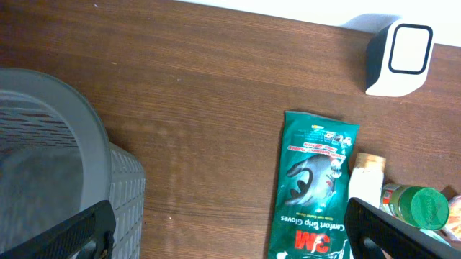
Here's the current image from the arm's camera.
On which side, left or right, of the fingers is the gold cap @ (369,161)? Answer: right
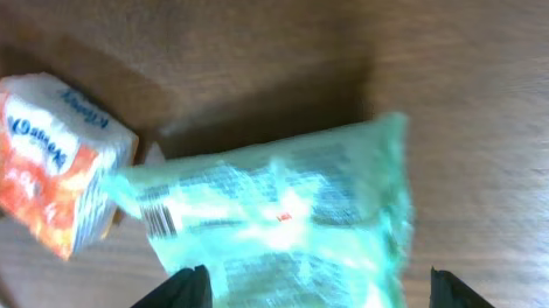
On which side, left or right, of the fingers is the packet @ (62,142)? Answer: left
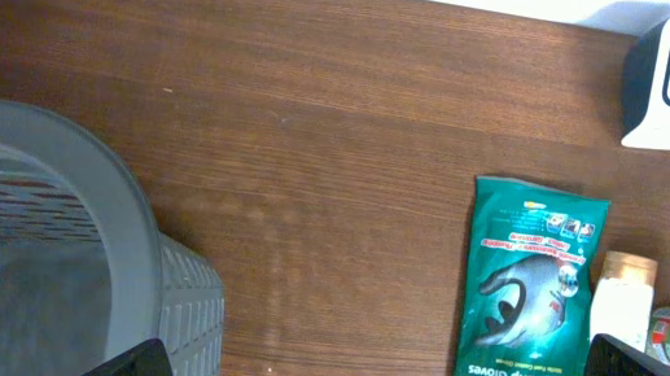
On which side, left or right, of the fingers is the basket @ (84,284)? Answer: left
